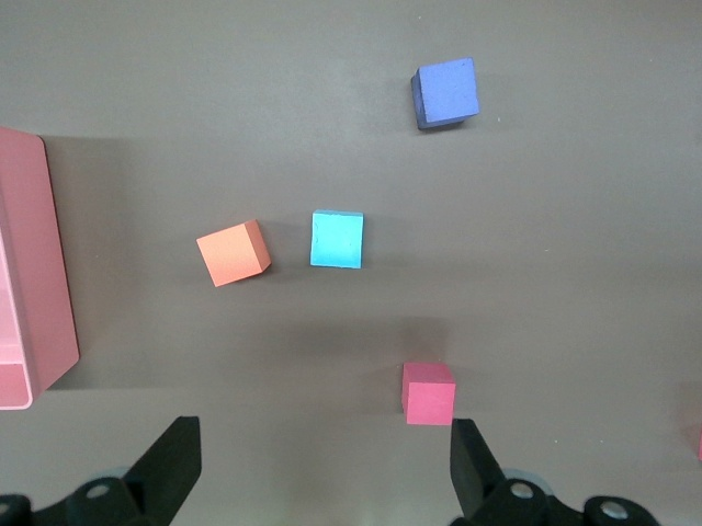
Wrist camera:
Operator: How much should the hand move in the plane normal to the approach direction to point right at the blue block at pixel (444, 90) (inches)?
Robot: 4.2 in to the right and 8.9 in up
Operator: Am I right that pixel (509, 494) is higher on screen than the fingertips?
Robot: no
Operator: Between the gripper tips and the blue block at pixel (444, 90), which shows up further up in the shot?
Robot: the blue block at pixel (444, 90)
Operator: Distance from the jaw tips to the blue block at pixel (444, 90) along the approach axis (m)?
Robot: roughly 0.313 m
